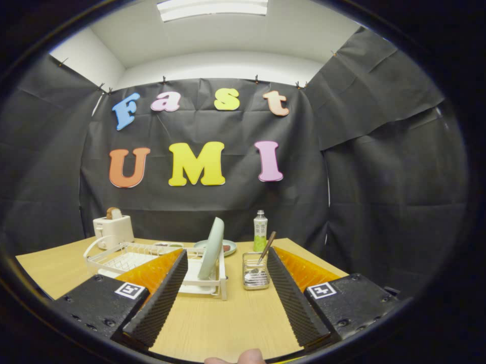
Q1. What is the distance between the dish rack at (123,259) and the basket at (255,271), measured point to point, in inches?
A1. 18.1 in.

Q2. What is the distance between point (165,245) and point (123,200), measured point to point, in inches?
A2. 18.1 in.

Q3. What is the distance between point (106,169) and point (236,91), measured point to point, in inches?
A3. 45.3 in.

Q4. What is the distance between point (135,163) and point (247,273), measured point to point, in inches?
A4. 37.1 in.

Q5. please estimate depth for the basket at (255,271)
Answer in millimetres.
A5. 348 mm.

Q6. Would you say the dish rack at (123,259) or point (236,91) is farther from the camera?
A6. Point (236,91).

